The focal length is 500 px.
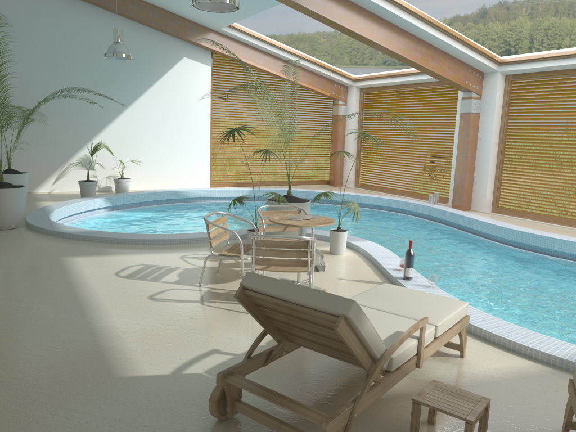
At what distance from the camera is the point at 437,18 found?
61.1ft

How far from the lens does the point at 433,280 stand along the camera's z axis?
16.9 feet

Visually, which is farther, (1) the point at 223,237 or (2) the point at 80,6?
(2) the point at 80,6

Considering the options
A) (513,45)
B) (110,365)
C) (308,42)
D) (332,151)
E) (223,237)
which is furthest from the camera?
(308,42)

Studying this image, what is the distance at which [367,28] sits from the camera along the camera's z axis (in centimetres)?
923

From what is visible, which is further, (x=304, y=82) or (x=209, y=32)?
(x=304, y=82)

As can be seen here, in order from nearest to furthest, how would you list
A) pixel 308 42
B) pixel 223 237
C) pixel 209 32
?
pixel 223 237 → pixel 209 32 → pixel 308 42

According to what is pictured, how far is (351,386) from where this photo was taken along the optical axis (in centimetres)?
326

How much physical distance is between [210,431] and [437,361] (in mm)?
1799

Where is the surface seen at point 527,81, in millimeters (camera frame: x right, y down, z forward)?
(5078, -2840, 10558)

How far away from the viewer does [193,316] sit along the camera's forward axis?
4.37m

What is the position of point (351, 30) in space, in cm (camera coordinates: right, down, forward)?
(116, -338, 906)

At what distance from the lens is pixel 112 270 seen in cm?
569

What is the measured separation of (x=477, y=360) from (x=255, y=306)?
1.92 metres

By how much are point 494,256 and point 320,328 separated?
21.1 feet

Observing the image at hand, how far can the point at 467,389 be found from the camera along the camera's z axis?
328cm

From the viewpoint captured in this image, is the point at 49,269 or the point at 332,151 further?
the point at 332,151

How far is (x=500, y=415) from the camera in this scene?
2.98m

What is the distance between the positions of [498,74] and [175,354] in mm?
9676

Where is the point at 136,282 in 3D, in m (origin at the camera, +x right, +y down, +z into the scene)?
(-1.60, 0.70, 5.27)

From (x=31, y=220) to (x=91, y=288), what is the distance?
3.76 meters

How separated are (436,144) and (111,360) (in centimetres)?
1102

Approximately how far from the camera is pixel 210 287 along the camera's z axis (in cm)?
521
